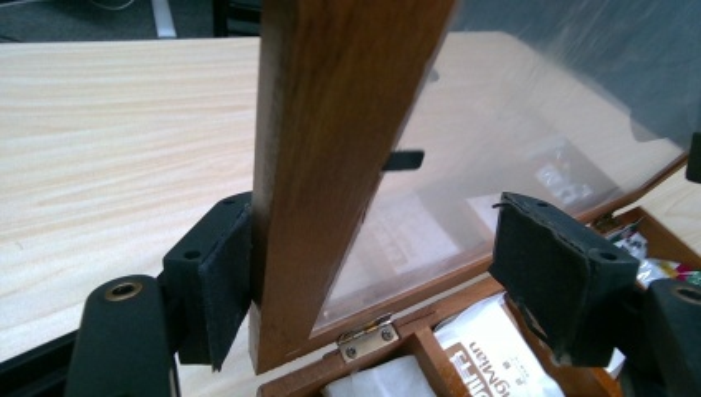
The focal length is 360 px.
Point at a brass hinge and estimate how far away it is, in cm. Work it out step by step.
Position in the image: (366, 339)
Endpoints: (341, 350), (393, 327)
Size in pixels = sqrt((393 - 341)^2 + (350 - 327)^2) = 57 px
True size ≈ 2.3 cm
Depth = focal length * true size / size in pixels = 360 * 2.3 / 57 = 14.5 cm
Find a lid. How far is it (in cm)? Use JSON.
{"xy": [577, 143], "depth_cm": 10.2}
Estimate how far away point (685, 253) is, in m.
0.216
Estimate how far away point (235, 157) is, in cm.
25.3
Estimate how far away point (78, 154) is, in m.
0.224
